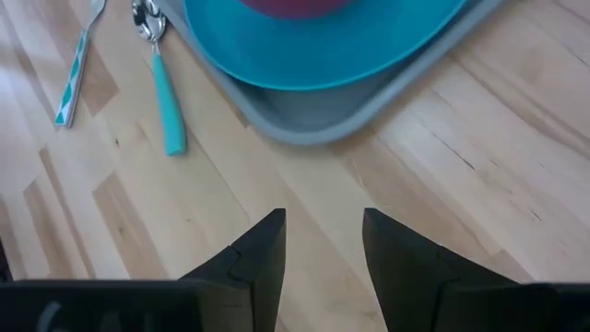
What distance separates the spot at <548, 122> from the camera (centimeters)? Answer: That's 19.6 centimeters.
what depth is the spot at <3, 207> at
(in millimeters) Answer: It's roughly 360 millimeters from the lens.
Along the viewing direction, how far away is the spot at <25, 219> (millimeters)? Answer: It's 344 millimeters away.
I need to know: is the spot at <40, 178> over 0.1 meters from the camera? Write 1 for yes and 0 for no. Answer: 1
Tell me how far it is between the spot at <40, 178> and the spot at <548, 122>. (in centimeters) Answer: About 49.2 centimeters.
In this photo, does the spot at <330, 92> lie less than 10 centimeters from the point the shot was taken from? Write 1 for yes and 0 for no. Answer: 0
